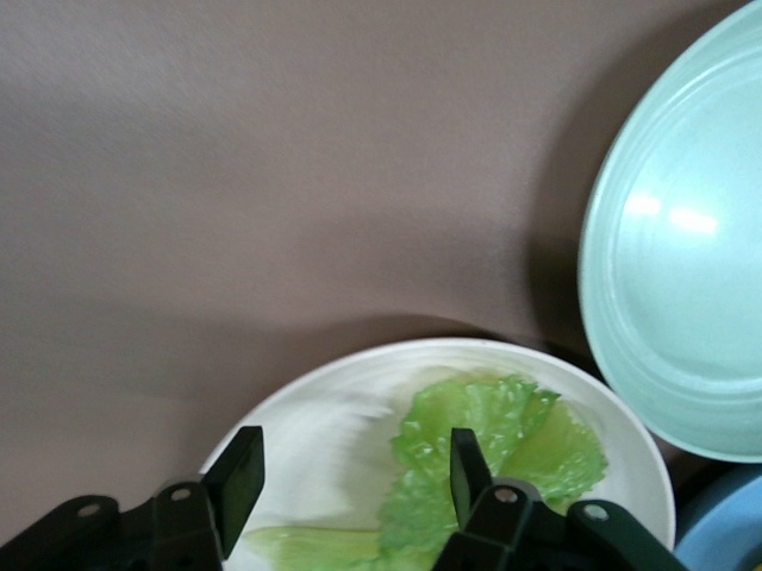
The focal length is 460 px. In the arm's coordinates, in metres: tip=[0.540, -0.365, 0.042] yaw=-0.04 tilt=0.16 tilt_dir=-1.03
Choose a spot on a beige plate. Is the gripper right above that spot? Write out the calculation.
Beige plate: pixel (322, 416)
Spot straight below the gripper: (353, 415)
Offset right in the image ≈ -0.013 m
Offset up in the image ≈ 0.000 m
Image right, in the arm's axes = (cos(yaw), sin(yaw)) = (cos(-0.04), sin(-0.04)) = (0.999, -0.040)
Image up, in the arm's axes = (-sin(yaw), cos(yaw)) = (0.040, 0.999)
Move = offset right × image right + offset up × image up = -0.013 × (0.999, -0.040) + 0.000 × (0.040, 0.999) = (-0.013, 0.001) m
Goal = tip + move = (0.540, -0.365) + (-0.013, 0.001) = (0.527, -0.364) m
Distance to move = √((-0.013)² + 0.001²) = 0.013 m
Lined up (within 0.02 m)? 0.013 < 0.02, so yes
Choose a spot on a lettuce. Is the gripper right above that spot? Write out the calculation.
Lettuce: pixel (517, 443)
Spot straight below the gripper: (353, 415)
Offset right in the image ≈ 0.071 m
Offset up in the image ≈ -0.012 m
Image right, in the arm's axes = (cos(yaw), sin(yaw)) = (cos(-0.04), sin(-0.04)) = (0.999, -0.040)
Image up, in the arm's axes = (-sin(yaw), cos(yaw)) = (0.040, 0.999)
Move = offset right × image right + offset up × image up = 0.071 × (0.999, -0.040) + (-0.012) × (0.040, 0.999) = (0.070, -0.015) m
Goal = tip + move = (0.540, -0.365) + (0.070, -0.015) = (0.610, -0.380) m
Distance to move = √(0.070² + (-0.015)²) = 0.072 m
Lined up (within 0.02 m)? 0.072 ≥ 0.02, so no
